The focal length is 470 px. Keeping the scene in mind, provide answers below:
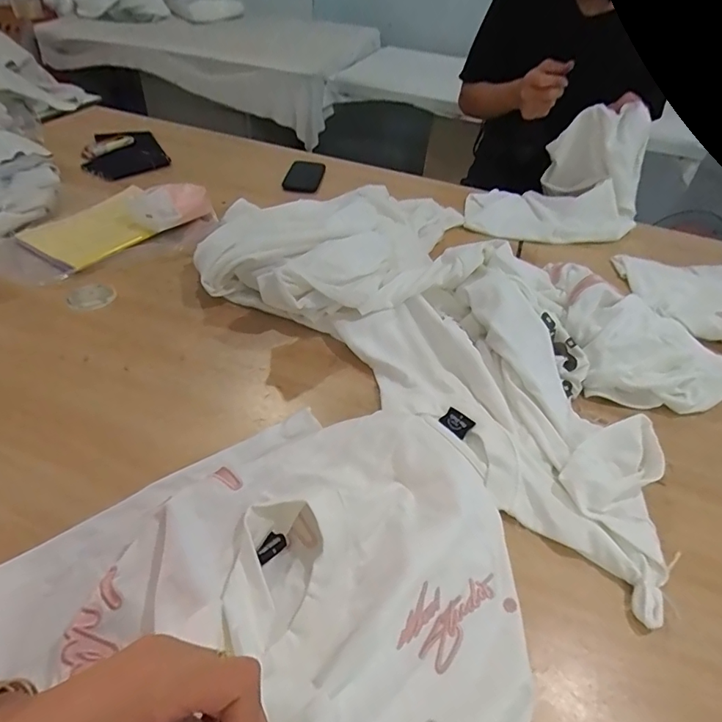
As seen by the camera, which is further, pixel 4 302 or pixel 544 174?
pixel 544 174

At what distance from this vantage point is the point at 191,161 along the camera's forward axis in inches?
45.43

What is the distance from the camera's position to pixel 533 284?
2.165ft

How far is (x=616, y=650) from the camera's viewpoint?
0.406 metres

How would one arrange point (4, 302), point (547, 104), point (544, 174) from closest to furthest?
point (4, 302), point (547, 104), point (544, 174)

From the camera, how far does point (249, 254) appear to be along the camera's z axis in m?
0.661

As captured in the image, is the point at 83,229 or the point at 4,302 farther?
the point at 83,229

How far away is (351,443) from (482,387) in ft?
0.600

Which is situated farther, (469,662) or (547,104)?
(547,104)

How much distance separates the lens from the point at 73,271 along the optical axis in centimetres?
72.7

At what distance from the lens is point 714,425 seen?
0.603 meters

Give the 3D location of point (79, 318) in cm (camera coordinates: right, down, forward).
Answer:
(-41.0, -6.3, 67.7)

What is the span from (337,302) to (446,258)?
0.176m

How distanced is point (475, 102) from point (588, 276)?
2.538 ft

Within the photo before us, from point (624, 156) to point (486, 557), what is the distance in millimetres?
918

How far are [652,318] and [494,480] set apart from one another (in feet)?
1.107

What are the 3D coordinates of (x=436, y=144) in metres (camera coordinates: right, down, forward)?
(0.288, -0.822, 1.764)

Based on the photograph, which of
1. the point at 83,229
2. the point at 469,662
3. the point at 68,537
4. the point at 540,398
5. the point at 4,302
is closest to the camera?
the point at 469,662

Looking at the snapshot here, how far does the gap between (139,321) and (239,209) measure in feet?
0.836

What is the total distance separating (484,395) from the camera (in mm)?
571

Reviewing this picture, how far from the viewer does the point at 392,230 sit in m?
0.825

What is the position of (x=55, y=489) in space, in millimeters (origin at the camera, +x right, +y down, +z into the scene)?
(-311, 130, 474)

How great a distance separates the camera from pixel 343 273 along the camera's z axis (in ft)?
2.156
